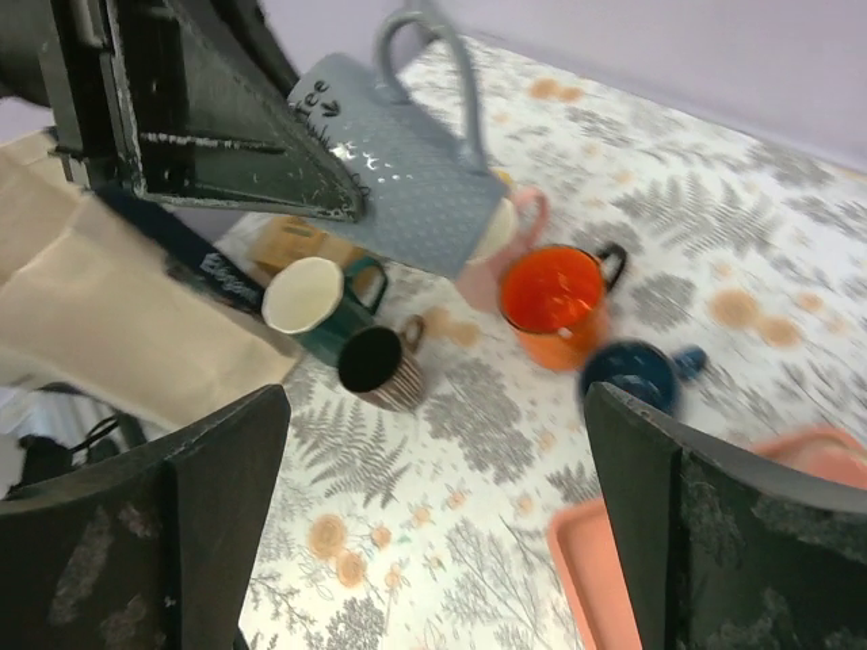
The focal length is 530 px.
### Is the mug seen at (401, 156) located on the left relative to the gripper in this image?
yes

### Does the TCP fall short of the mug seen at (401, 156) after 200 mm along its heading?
no

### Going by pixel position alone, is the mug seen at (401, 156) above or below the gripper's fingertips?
above

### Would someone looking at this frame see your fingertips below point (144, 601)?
no

